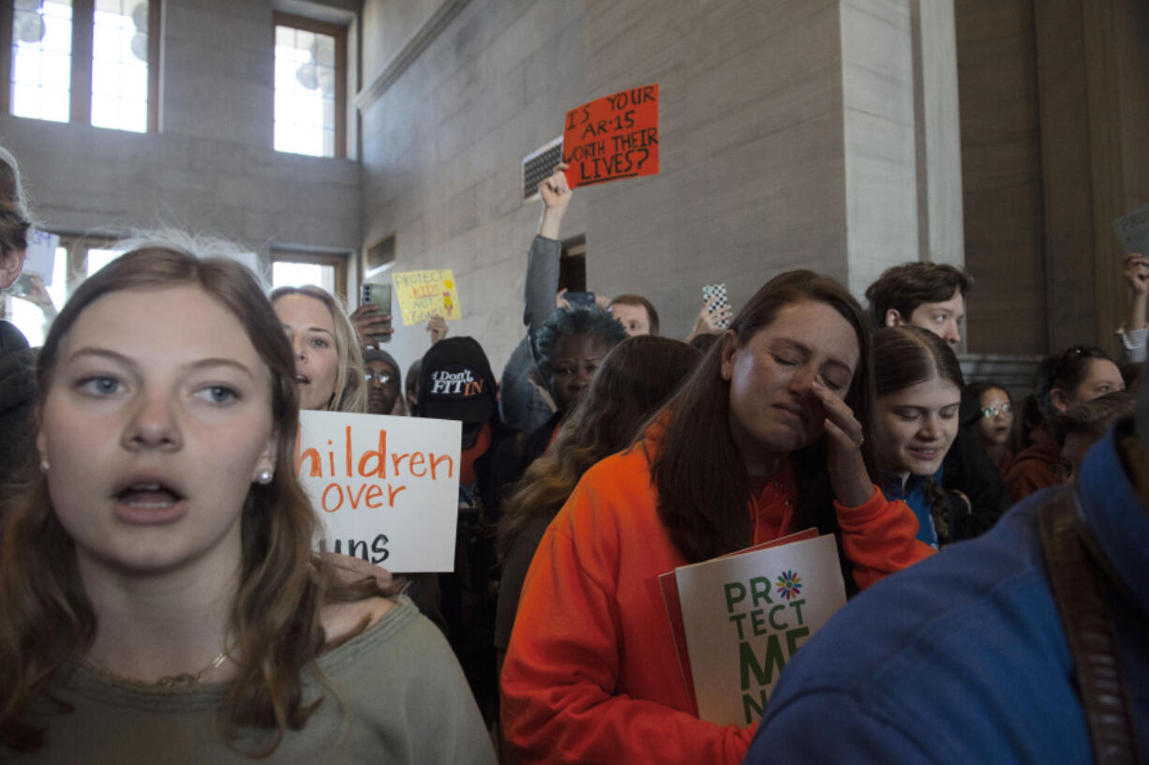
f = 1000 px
Measured across, the bright orange sweatshirt at (625,625) comes to 46 centimeters.
Between the bright orange sweatshirt at (625,625) and the girl with braided hair at (917,424), the one closer to the camera is the bright orange sweatshirt.
The estimated width of the black hat at (457,382) is 20 centimeters.
